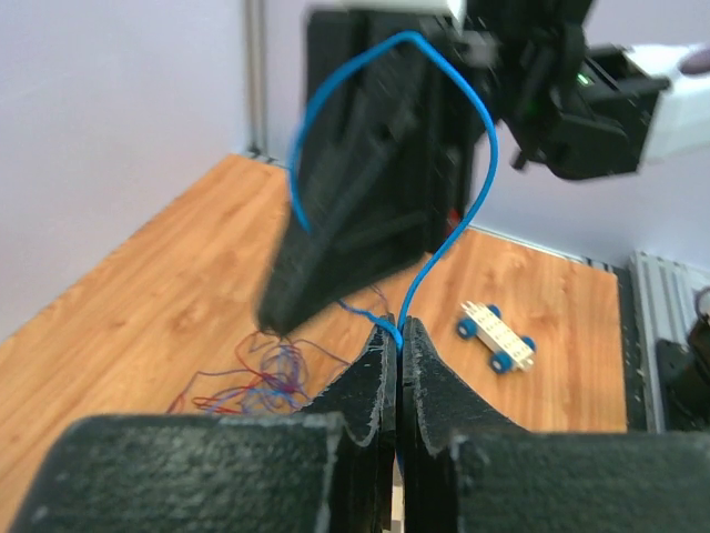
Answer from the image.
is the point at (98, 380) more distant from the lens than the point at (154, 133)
No.
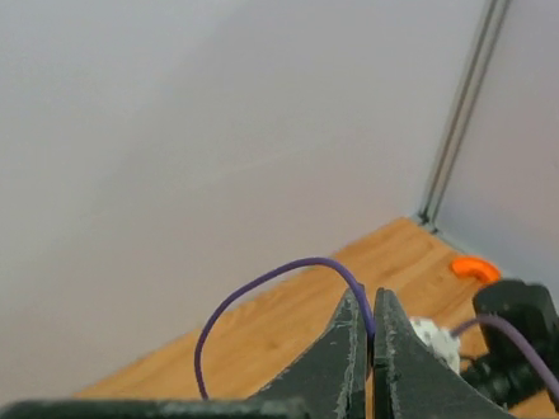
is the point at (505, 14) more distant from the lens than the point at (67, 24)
Yes.
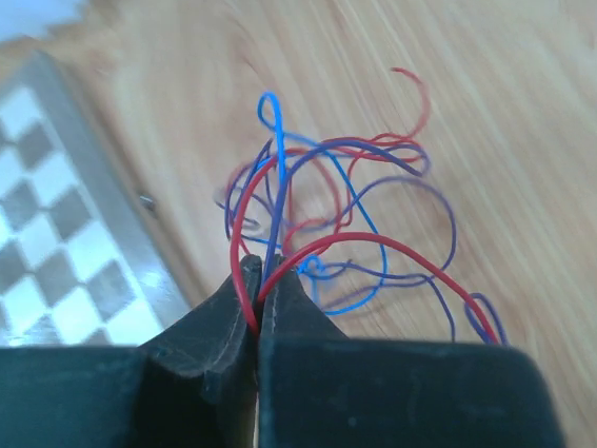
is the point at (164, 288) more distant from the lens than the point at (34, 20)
No.
